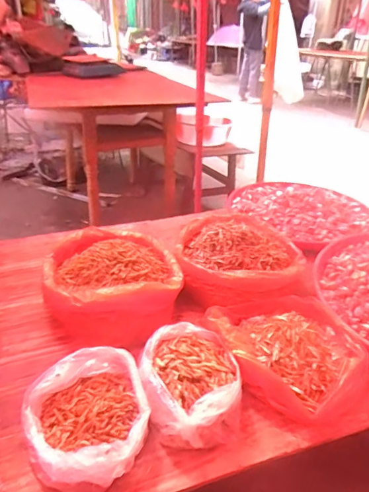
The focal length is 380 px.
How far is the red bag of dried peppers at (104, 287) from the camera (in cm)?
93.3
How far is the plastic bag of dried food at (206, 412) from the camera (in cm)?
71.4
